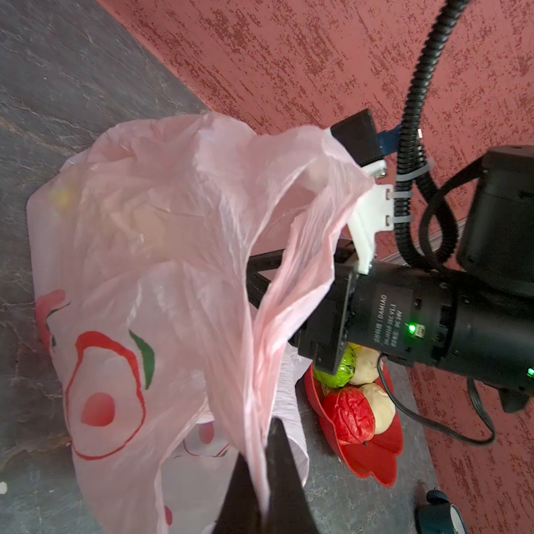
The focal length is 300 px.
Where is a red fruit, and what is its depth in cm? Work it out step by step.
Location: (349, 412)
Edges: (333, 424), (370, 407)
Apparent span = √((370 − 333)² + (424 − 407)²) = 41 px
True span ≈ 5.8 cm
Distance = focal length × true span / apparent span = 300 × 5.8 / 41 = 42.4 cm
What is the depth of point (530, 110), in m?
0.618
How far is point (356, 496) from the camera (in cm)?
42.3
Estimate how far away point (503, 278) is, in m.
0.155
